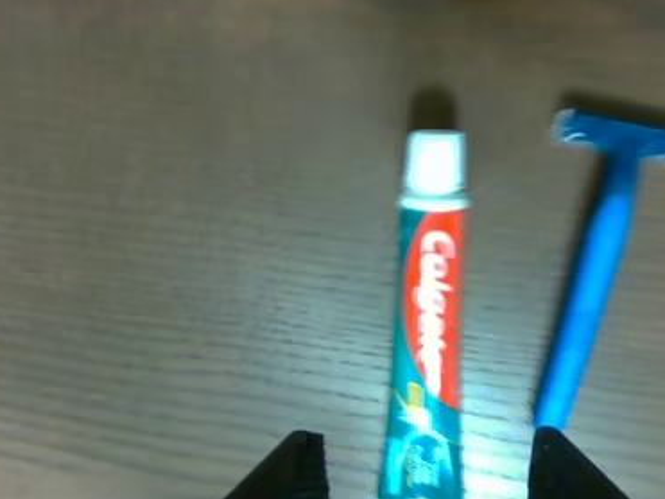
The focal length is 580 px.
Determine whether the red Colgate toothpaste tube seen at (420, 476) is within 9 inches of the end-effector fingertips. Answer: yes
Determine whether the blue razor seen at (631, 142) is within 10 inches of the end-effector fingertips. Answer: yes
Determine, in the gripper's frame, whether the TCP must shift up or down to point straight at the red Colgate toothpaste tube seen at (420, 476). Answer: down
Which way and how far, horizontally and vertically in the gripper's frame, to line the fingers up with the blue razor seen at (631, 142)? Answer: 2.7 inches right and 0.9 inches up
